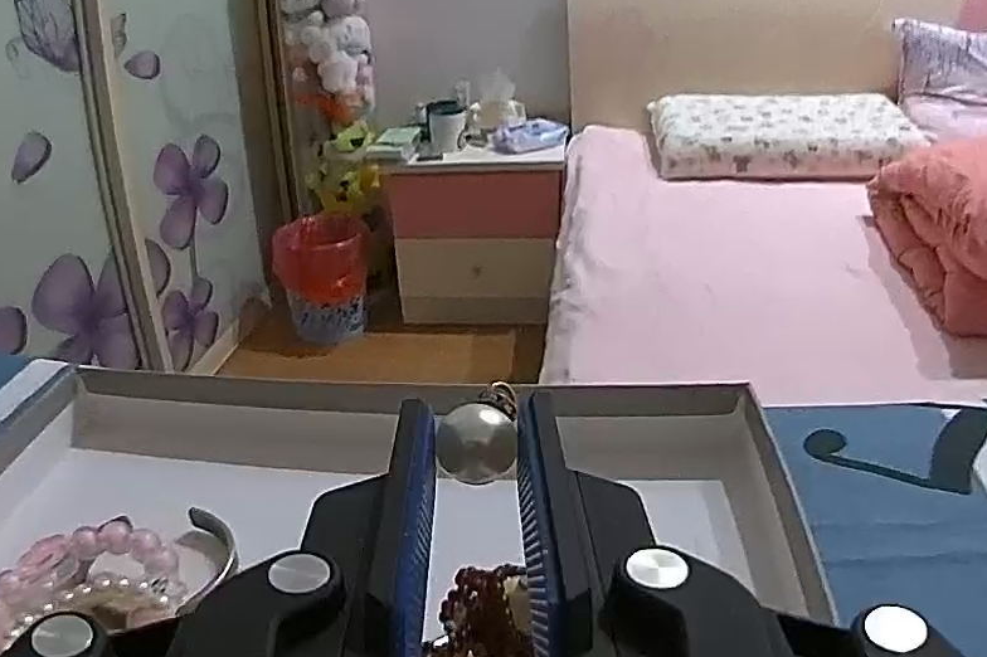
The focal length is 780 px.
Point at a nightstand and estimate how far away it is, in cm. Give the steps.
Position in the image: (473, 219)
Opposite edges: (474, 149), (474, 324)
Size in pixels = 324 - 149 = 175 px
Physical size ≈ 46.6 cm
Distance = focal length * physical size / size in pixels = 780 * 46.6 / 175 = 207.7 cm
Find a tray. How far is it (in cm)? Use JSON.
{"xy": [145, 446], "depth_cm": 34.0}
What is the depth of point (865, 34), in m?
1.887
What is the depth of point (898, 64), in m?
1.887
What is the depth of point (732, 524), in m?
0.274
